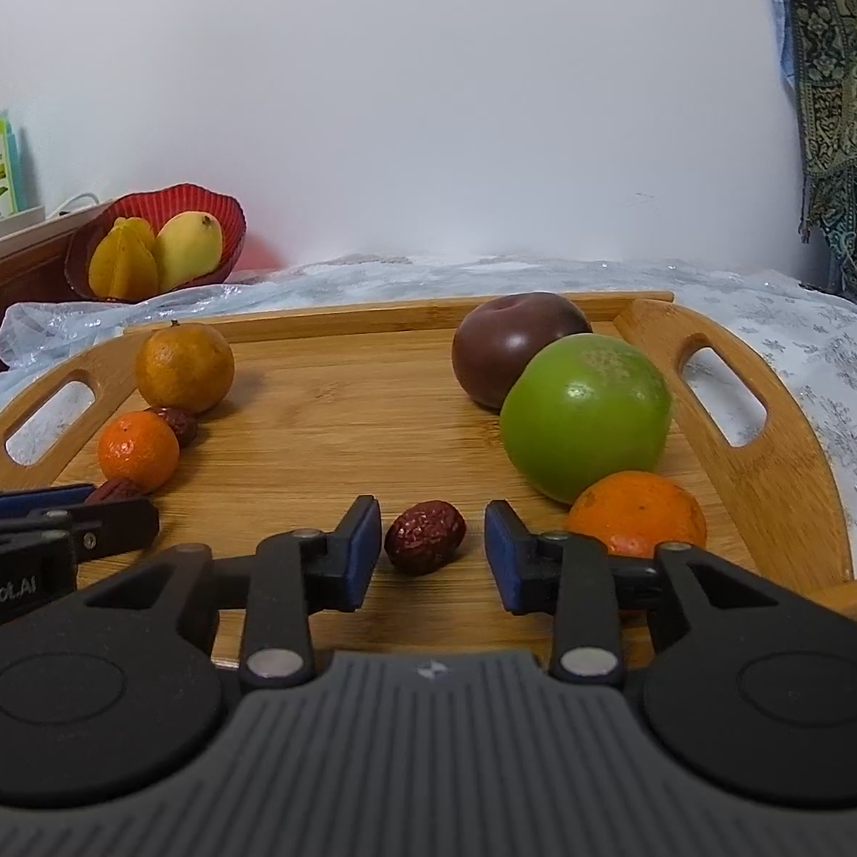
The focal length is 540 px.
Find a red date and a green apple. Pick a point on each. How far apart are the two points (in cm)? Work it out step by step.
Red date: pixel (426, 532), depth: about 16.0 cm
Green apple: pixel (586, 409), depth: about 15.8 cm
Difference across the image: about 6.1 cm
Depth difference = 16.0 - 15.8 = 0.2 cm
Total distance = sqrt(difference across the image^2 + depth difference^2) = sqrt(6.1^2 + 0.2^2) = 6.1 cm
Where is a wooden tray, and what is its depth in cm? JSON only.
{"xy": [342, 402], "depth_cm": 26.4}
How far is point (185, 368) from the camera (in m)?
0.234
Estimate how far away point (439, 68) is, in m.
0.561
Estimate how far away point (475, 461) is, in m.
0.214
